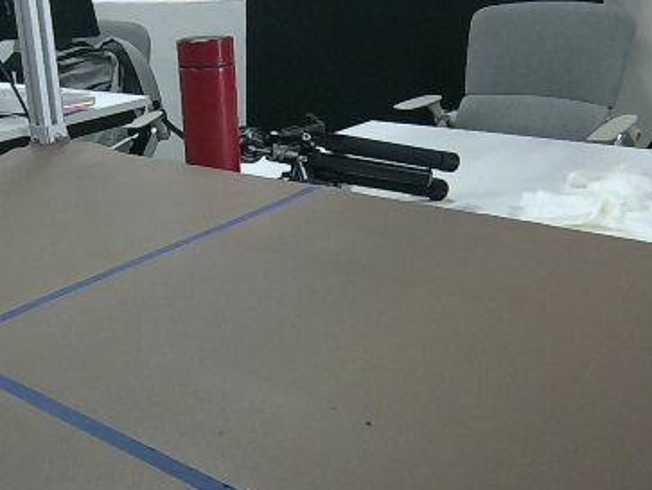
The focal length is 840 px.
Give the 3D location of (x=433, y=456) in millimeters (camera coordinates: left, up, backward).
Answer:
(-48, -95, -382)

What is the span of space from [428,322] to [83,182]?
0.446 meters

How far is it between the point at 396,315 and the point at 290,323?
2.57 inches

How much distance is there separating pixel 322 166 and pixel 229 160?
5.11 inches

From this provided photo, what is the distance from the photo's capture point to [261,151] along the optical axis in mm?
1021

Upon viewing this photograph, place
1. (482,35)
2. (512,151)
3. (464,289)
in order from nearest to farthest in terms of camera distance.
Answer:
(464,289) → (512,151) → (482,35)

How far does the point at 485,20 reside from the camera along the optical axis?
7.616ft

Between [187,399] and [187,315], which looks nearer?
[187,399]

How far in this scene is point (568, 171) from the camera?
118.6cm

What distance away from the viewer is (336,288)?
22.14 inches

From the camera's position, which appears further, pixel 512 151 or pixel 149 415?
pixel 512 151

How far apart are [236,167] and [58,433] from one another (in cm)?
59.3

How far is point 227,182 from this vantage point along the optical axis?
2.648 ft

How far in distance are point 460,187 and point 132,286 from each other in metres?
0.647

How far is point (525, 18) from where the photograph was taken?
2264 mm

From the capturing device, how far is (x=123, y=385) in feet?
1.443

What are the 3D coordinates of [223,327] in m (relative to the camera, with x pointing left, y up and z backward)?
(0.062, -0.050, -0.505)

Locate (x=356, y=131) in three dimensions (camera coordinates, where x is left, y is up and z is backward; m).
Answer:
(-0.050, 0.191, -1.424)

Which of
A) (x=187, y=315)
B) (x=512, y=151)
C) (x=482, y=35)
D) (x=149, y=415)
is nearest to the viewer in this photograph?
(x=149, y=415)

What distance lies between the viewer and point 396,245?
0.634 metres

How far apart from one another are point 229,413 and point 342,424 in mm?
56

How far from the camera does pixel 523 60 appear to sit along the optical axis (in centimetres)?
229.3
